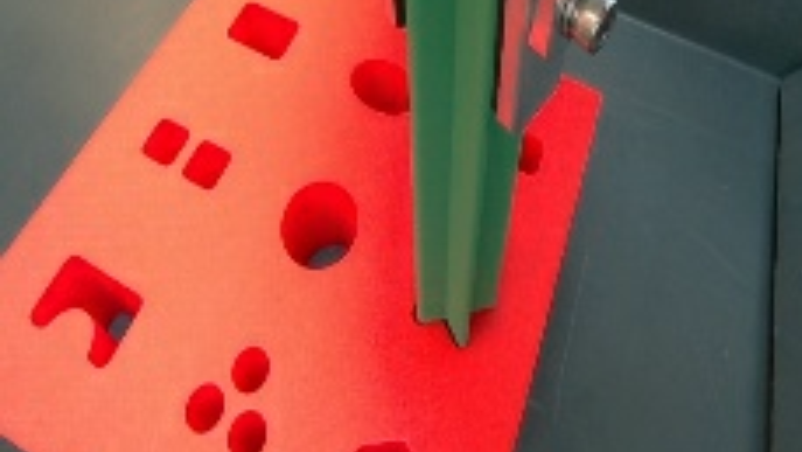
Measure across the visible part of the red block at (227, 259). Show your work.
True size ≈ 22.8 cm
Edge pixels: (62, 183), (523, 397)
Apparent size = √((523 − 62)² + (397 − 183)²) = 508 px
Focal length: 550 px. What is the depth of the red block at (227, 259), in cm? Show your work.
Distance from the camera = focal length × true size / apparent size = 550 × 22.8 / 508 = 24.7 cm
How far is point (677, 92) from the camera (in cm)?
37.3
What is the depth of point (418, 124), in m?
0.158
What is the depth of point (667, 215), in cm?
33.3
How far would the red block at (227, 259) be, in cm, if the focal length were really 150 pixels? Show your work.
Distance from the camera = focal length × true size / apparent size = 150 × 22.8 / 508 = 6.7 cm
